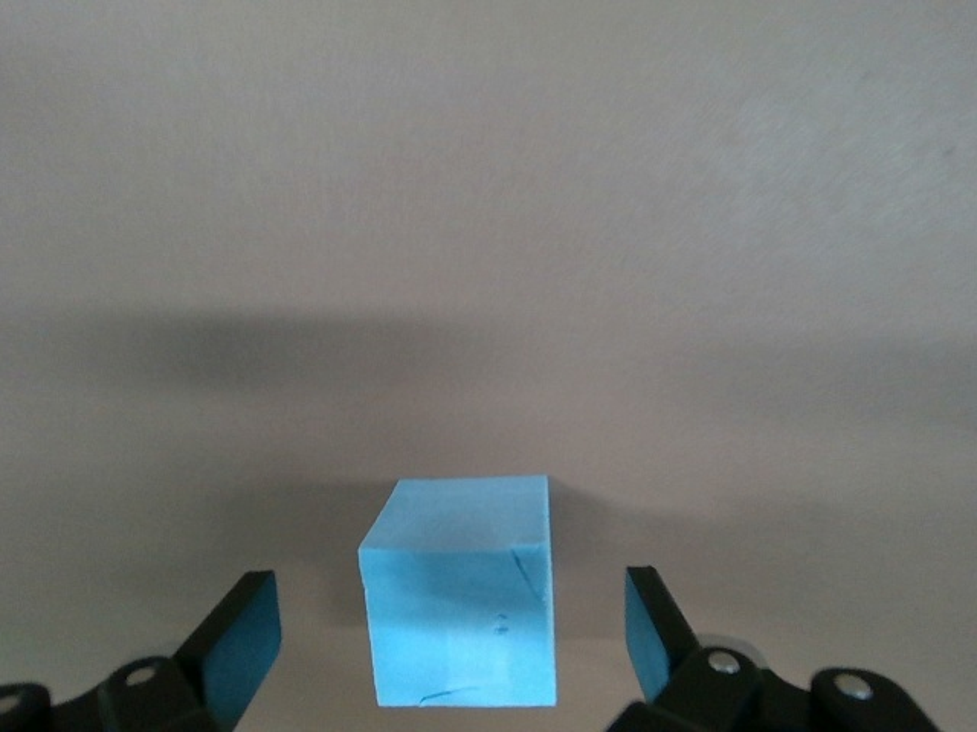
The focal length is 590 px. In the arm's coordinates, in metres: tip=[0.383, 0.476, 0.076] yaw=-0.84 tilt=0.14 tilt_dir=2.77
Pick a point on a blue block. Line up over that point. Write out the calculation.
Blue block: pixel (455, 560)
Going straight down, the gripper lands at: (465, 547)
Offset right in the picture ~ -0.003 m
Offset up in the picture ~ -0.003 m
Picture right, in the arm's axes = (cos(yaw), sin(yaw)) = (cos(-0.84), sin(-0.84)) = (0.667, -0.745)
Picture up, in the arm's axes = (-sin(yaw), cos(yaw)) = (0.745, 0.667)
Move = offset right * picture right + offset up * picture up = -0.003 * (0.667, -0.745) + (-0.003) * (0.745, 0.667) = (-0.004, 0.000) m
New position = tip + move = (0.383, 0.476) + (-0.004, 0.000) = (0.379, 0.476) m
Distance to move = sqrt((-0.004)**2 + 0.000**2) = 0.004 m
Lined up to begin with (within 0.02 m)? 0.004 < 0.02, so yes
